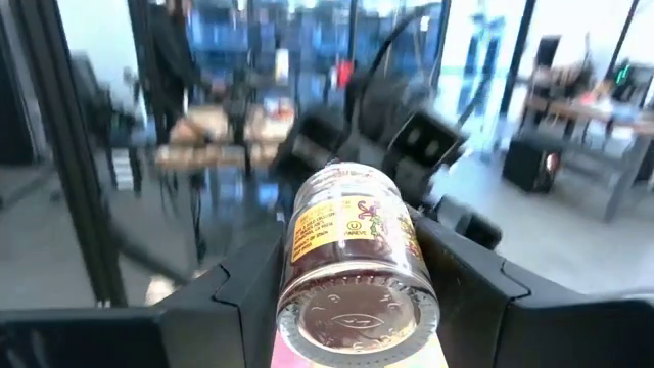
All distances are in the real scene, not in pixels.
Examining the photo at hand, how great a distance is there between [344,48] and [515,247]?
2714 millimetres

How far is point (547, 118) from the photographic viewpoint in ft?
10.89

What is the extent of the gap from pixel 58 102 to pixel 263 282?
471 mm

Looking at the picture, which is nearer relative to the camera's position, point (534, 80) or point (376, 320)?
point (376, 320)

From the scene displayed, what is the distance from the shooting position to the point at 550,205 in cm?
304.6

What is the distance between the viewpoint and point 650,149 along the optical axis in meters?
2.59

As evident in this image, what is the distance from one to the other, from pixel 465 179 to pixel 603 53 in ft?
6.16

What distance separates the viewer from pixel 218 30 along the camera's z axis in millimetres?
3615

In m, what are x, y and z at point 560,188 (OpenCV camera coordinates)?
(2.431, 0.082, 3.401)

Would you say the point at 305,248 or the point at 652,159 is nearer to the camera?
the point at 305,248

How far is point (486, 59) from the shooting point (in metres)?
4.07

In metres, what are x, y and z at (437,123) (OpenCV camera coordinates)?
(0.087, -0.045, 0.257)

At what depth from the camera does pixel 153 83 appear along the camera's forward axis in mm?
1532

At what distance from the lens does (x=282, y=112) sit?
2092 millimetres

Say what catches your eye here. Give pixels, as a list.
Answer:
- clear jar [353,260]

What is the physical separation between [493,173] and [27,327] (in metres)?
4.19

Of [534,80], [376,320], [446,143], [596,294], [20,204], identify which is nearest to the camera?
[376,320]

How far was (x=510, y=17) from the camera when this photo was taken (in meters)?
3.89
